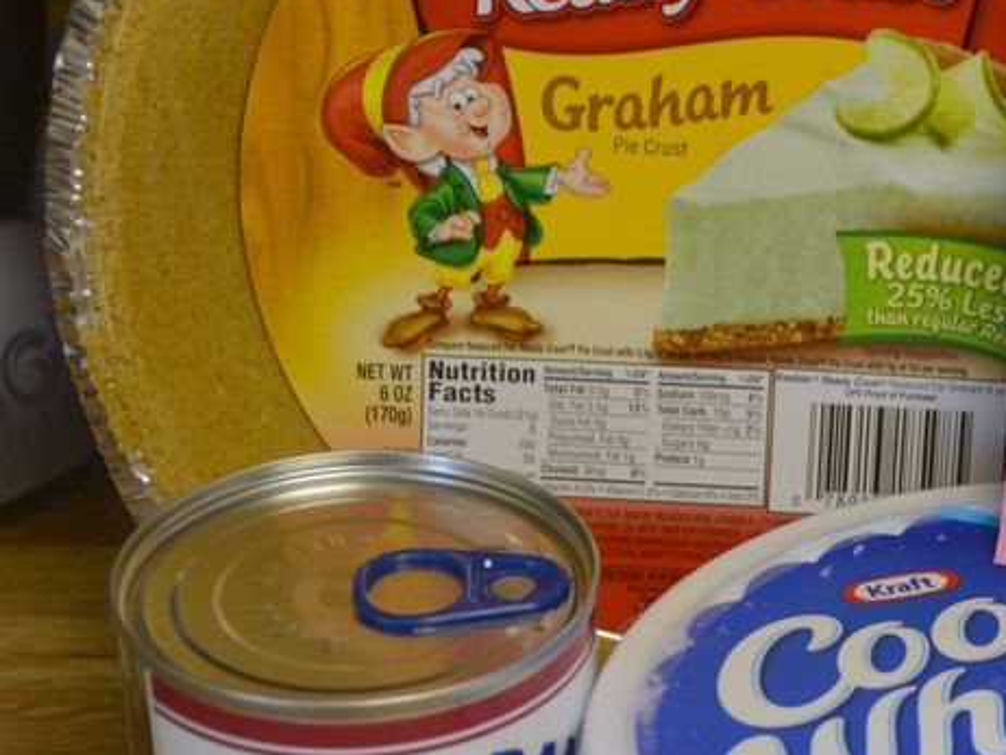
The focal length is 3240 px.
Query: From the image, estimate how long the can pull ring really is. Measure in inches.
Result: 1.3in
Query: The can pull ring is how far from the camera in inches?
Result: 19.3in
